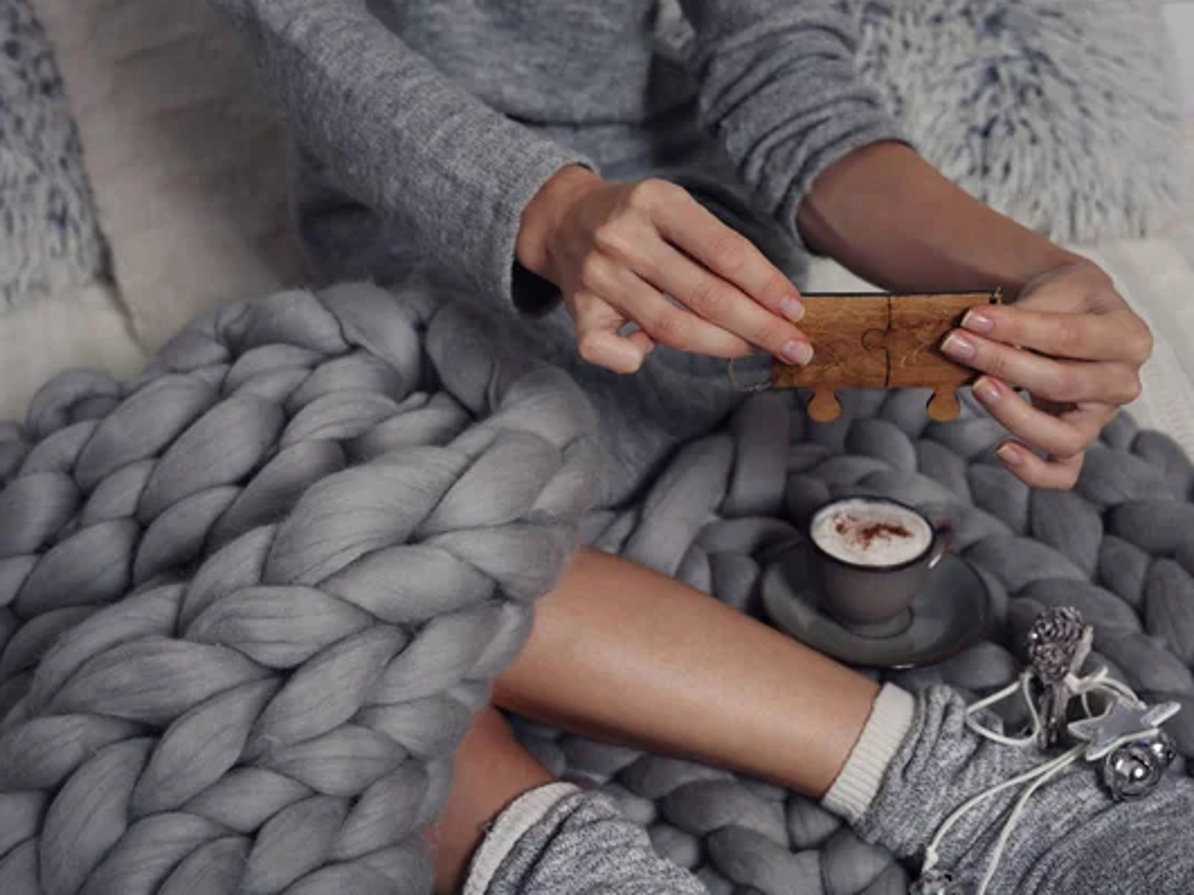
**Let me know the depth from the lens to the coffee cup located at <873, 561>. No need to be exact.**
Around 1.3 m.

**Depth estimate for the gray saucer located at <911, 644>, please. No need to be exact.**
1.3 m or so.

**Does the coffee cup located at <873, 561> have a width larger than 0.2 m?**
no

